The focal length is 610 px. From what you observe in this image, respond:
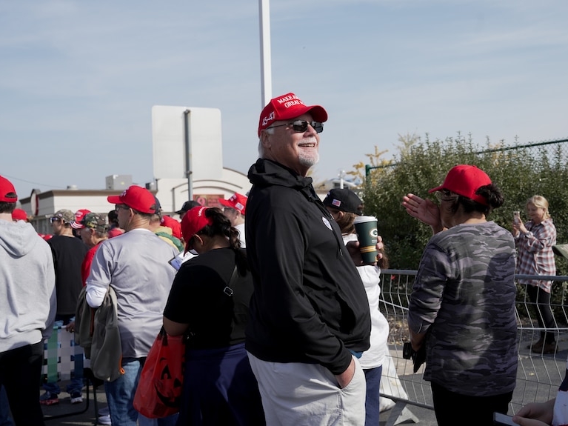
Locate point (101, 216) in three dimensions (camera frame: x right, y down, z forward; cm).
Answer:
(-224, 5, 757)

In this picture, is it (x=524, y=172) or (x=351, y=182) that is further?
(x=351, y=182)

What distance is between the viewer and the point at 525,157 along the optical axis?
10.3 m

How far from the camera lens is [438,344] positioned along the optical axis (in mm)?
3274

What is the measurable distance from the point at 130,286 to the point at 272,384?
2119mm

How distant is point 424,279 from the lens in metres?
3.20

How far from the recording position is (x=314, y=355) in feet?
8.17

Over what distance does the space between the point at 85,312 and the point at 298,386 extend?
2566 mm

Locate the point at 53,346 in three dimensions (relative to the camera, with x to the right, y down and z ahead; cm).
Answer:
(-219, 127, 585)

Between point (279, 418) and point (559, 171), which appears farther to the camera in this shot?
point (559, 171)

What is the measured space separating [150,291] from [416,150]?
807 cm

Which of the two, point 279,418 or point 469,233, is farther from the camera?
point 469,233

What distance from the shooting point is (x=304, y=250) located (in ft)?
8.56

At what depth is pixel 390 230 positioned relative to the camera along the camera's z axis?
38.4ft

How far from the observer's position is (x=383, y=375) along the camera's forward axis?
5455mm

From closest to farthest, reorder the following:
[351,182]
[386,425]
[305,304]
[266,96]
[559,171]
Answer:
[305,304]
[386,425]
[266,96]
[559,171]
[351,182]

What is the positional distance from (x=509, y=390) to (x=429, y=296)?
702 mm

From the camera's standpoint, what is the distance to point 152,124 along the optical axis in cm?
843

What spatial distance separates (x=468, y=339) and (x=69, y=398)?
5.43m

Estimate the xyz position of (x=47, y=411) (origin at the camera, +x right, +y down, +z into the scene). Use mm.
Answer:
(-2540, 2127, 6603)

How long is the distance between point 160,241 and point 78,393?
10.0 feet

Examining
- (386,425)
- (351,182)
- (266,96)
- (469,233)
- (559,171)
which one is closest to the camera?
(469,233)

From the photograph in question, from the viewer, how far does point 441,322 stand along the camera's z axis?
327cm
